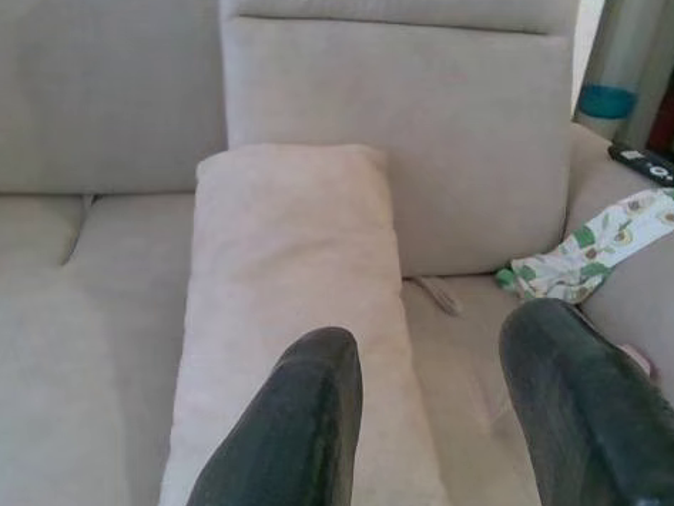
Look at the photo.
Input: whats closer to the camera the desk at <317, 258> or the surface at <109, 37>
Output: Not in view
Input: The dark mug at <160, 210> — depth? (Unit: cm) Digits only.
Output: Not in frame
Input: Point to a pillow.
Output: <294, 297>
